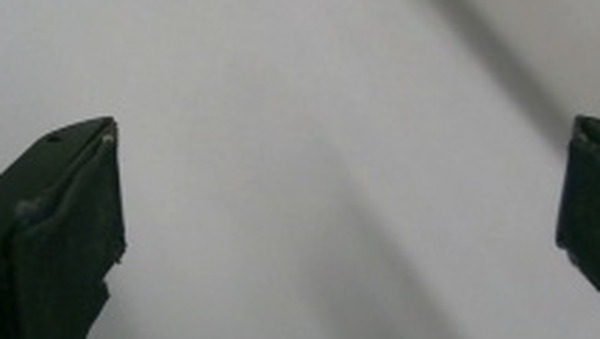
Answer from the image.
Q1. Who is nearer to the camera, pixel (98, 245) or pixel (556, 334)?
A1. Pixel (98, 245)

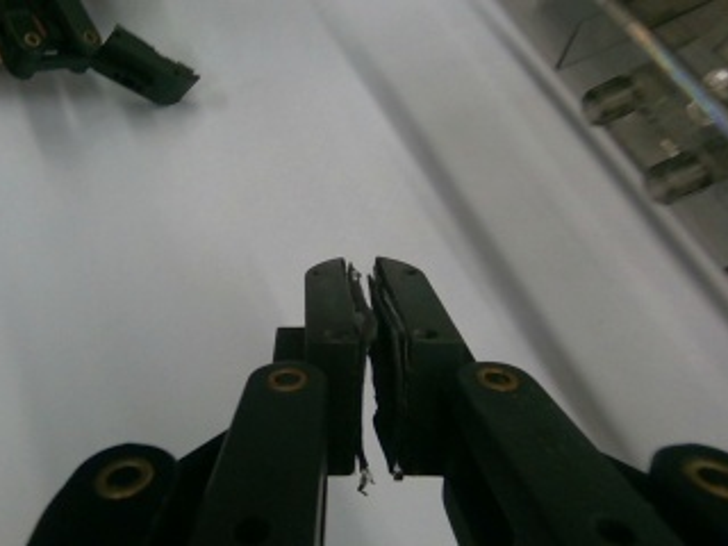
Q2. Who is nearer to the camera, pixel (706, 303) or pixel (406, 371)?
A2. Pixel (406, 371)

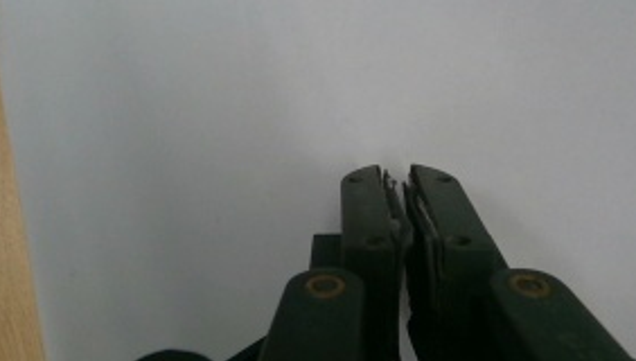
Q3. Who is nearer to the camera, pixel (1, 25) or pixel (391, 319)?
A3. Pixel (391, 319)

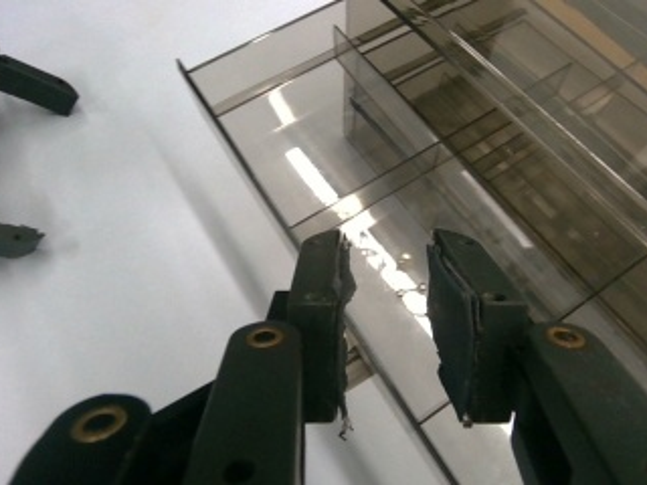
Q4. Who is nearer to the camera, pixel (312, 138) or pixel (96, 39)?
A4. Pixel (312, 138)

